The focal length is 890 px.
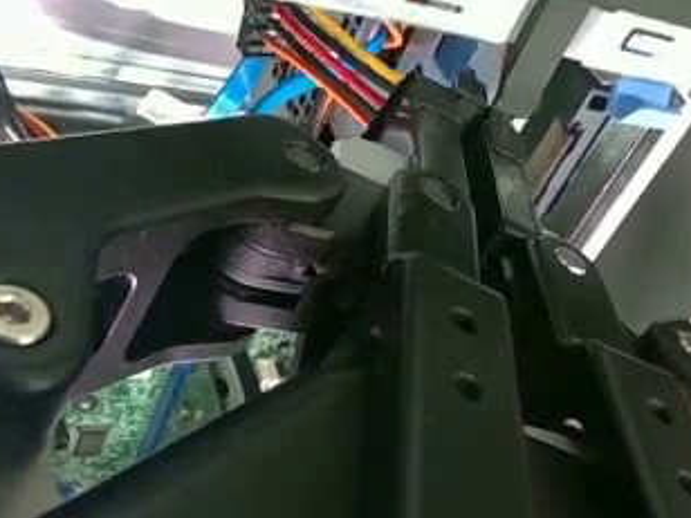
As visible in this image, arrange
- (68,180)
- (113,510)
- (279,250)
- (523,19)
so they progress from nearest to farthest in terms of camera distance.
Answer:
(113,510), (68,180), (279,250), (523,19)

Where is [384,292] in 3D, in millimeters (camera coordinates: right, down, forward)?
(4, 4, 98)

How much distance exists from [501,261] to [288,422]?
0.06 metres

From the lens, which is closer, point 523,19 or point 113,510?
point 113,510

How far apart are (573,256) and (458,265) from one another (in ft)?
0.09

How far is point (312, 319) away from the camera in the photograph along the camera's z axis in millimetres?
120

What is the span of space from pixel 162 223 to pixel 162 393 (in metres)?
0.36

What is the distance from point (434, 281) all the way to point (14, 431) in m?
0.04

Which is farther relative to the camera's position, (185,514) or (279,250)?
(279,250)

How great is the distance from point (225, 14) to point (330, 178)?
0.737 ft

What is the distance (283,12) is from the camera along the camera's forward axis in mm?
166

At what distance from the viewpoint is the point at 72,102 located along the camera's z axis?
12.79 inches

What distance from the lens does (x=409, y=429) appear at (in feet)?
0.25

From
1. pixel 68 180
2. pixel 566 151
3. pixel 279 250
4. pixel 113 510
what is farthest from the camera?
pixel 566 151

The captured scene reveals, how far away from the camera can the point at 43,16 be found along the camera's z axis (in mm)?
301

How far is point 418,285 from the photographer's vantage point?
9.5 centimetres

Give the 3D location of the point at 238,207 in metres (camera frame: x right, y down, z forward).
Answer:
(-0.012, -0.006, 0.105)

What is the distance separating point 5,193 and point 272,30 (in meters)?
0.09

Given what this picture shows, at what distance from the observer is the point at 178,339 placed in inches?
4.34

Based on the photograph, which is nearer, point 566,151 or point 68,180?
point 68,180

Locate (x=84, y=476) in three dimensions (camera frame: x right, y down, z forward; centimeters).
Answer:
(-13.2, 11.0, 46.7)

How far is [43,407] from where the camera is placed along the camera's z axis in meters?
0.07

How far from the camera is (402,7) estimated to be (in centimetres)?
13.7
